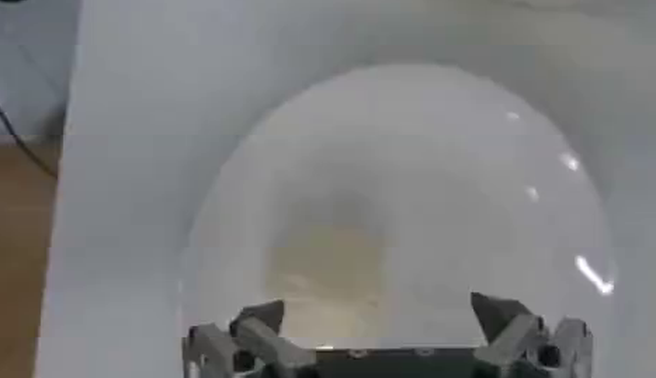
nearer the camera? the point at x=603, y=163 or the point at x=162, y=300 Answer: The point at x=162, y=300
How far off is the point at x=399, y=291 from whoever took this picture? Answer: 342 mm
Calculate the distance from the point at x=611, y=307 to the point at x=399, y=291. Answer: 178 mm
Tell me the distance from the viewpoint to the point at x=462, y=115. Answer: 332 mm
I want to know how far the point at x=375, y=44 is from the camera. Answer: 339 mm
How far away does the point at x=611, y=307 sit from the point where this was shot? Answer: 357 mm
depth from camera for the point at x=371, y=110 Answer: 322 mm
